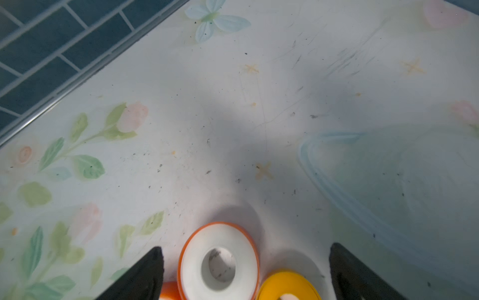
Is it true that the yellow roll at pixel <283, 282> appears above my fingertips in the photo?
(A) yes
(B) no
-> B
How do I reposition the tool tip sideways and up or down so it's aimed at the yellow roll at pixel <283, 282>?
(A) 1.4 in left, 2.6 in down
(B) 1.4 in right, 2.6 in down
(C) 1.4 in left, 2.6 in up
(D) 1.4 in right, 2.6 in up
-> B
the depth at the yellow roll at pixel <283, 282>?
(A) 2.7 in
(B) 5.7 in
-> B
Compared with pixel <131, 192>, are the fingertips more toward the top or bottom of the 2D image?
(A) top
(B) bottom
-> B
